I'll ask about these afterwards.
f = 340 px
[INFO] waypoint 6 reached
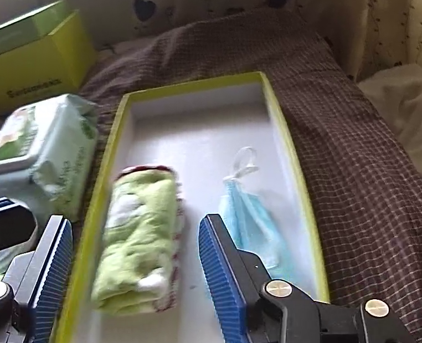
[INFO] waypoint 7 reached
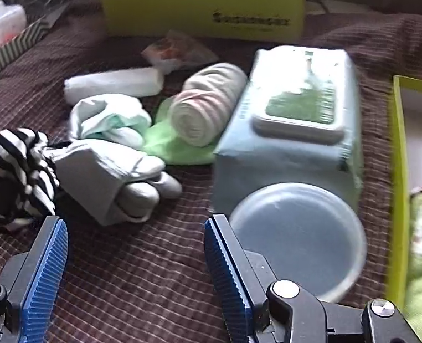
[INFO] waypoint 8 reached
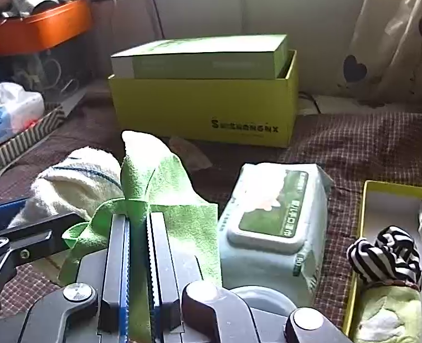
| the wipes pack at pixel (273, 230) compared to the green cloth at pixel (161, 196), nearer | the green cloth |
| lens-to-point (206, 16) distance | 0.621 m |
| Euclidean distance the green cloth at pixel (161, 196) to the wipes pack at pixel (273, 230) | 0.154 m |
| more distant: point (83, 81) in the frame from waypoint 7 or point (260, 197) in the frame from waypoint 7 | point (83, 81) in the frame from waypoint 7 |
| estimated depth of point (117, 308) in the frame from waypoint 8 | 0.071 m |
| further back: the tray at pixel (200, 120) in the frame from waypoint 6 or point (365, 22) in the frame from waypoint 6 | point (365, 22) in the frame from waypoint 6 |
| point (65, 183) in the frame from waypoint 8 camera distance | 0.172 m |
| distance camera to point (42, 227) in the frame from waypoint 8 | 0.149 m |
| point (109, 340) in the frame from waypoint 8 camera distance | 0.065 m |
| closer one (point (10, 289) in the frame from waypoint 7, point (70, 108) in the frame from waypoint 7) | point (10, 289) in the frame from waypoint 7 |
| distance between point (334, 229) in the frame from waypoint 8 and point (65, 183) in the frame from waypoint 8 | 0.272 m |
